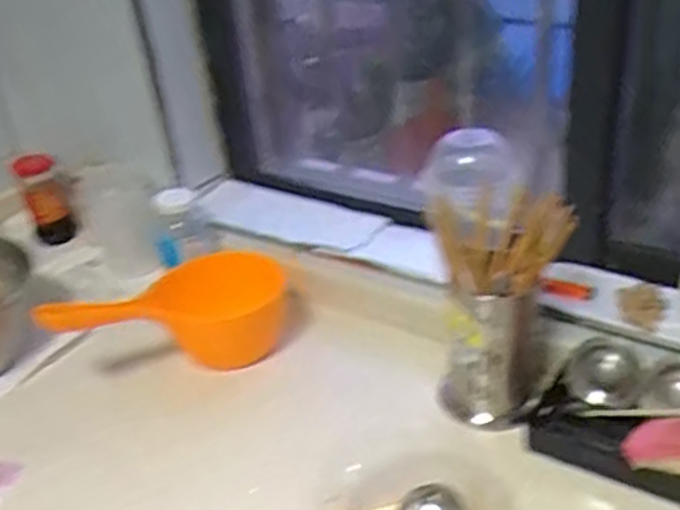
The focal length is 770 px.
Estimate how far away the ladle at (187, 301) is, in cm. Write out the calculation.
Endpoints: (31, 310), (288, 310)
Actual size ≈ 31.2 cm
Apparent size = 288 - 31 = 257 px
Distance from the camera = focal length × actual size / apparent size = 770 × 31.2 / 257 = 93.5 cm
